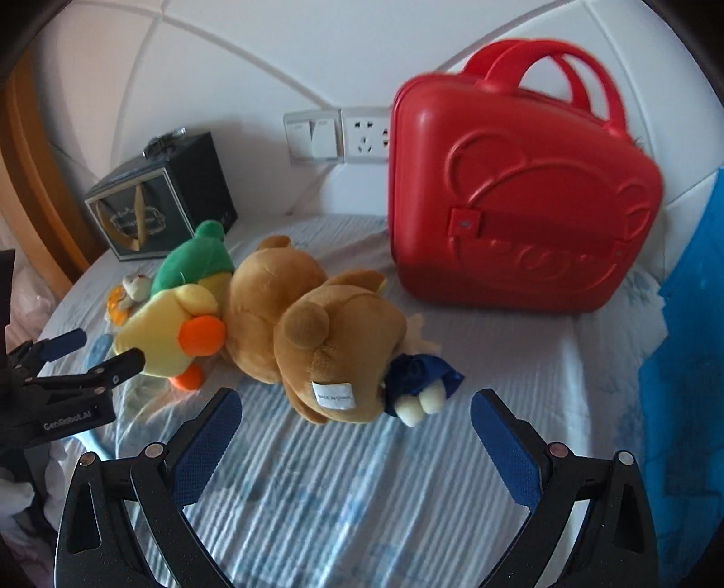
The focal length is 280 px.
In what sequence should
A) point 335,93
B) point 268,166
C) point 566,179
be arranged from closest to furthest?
point 566,179
point 335,93
point 268,166

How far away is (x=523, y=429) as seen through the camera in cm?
7.5

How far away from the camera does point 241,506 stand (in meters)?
0.185

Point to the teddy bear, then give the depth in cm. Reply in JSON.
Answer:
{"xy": [317, 326], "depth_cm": 15.2}

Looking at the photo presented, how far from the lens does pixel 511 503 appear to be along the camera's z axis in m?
0.170

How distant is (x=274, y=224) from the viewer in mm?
437

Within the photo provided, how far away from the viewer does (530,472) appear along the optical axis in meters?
0.059

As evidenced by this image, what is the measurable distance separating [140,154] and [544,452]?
64.7 cm

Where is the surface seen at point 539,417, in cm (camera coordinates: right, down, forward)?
(17.9, 10.7, 21.5)

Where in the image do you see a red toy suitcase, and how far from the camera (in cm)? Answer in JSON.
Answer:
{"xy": [521, 195], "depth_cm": 17.4}

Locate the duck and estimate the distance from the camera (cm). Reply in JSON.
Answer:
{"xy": [177, 326], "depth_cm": 20.7}

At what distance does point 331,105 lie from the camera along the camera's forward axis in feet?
0.980

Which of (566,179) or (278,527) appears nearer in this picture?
(566,179)

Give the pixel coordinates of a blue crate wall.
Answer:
(693, 339)

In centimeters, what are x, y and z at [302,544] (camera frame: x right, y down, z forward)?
(-4.4, 19.5, 16.6)

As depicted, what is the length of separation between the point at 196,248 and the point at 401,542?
337 millimetres

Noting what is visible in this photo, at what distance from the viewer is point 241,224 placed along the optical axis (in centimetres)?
44.8

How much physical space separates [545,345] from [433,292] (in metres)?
0.148

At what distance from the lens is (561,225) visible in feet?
0.598

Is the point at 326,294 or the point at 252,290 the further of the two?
the point at 252,290

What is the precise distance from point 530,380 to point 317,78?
0.437m
